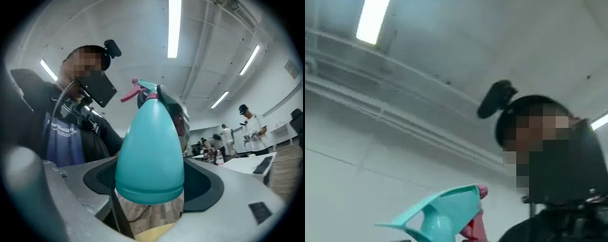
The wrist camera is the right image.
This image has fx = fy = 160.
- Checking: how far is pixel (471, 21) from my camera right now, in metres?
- Pixel (471, 21) sits about 2.807 m away.
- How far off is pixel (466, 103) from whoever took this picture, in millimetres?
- 3998 mm.
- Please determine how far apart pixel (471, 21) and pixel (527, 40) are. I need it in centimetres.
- It's about 112.5 cm.
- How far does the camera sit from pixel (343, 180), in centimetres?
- It's roughly 204.2 cm from the lens.
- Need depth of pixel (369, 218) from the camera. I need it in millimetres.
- 1948 mm.
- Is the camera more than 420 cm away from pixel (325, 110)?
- no
